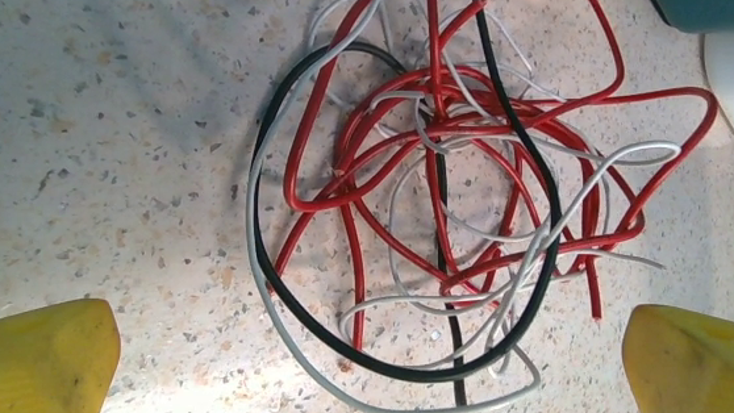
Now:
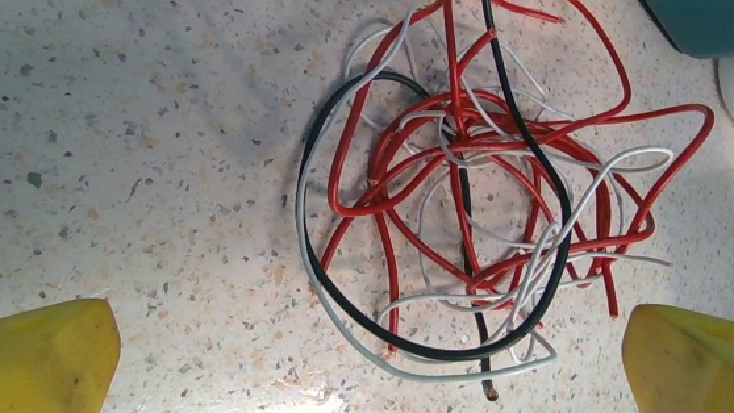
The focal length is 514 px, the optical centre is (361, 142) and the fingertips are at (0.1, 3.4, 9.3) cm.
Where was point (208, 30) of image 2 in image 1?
out of view
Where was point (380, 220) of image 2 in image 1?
[346, 212]
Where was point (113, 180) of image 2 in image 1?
[16, 173]
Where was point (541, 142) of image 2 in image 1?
[528, 126]
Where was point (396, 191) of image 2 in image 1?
[365, 178]
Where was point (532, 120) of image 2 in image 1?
[516, 98]
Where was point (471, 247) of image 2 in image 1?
[446, 241]
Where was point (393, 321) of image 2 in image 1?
[358, 324]
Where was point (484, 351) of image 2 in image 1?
[459, 372]
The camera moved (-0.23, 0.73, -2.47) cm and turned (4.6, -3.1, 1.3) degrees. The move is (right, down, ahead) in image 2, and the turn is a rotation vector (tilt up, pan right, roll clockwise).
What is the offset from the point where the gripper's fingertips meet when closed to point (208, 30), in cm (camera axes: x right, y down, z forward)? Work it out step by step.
Match in image 1: out of view, so can't triangulate
Estimated depth ~ 16.2 cm
Right of the camera = (x - centre x) * depth / focal length = (208 - 361) * 16.2 / 514 = -4.8 cm
Down from the camera = (y - centre y) * depth / focal length = (30 - 142) * 16.2 / 514 = -3.5 cm
Offset = (right, down, depth) - fingertips = (-4.8, -3.5, 16.2) - (0.1, 3.4, 9.3) = (-4.9, -6.9, 6.9) cm
Between the fingers? no
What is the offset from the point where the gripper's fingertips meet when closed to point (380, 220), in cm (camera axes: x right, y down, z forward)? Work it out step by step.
Match in image 1: (346, 212)
Lens distortion: small
Without the rotation = (346, 212) rotated by (-4.6, 3.1, -1.3) degrees = (376, 255)
Disparity in y = 255 - 220 = 35 px
Pixels from centre = 255 - 142 = 113 px
Depth = (focal length * move down - pixels from centre * move ahead) / disparity = (514 * 0.73 - 113 * (-2.47)) / 35 = (375.22 - (-279.11)) / 35 = 654.33 / 35 = 18.7 cm
Right of the camera = (x - centre x) * depth / focal length = (380 - 361) * 18.7 / 514 = 0.7 cm
Down from the camera = (y - centre y) * depth / focal length = (220 - 142) * 18.7 / 514 = 2.8 cm
Offset = (right, down, depth) - fingertips = (0.7, 2.8, 18.7) - (0.1, 3.4, 9.3) = (0.6, -0.6, 9.4) cm
Between the fingers? no
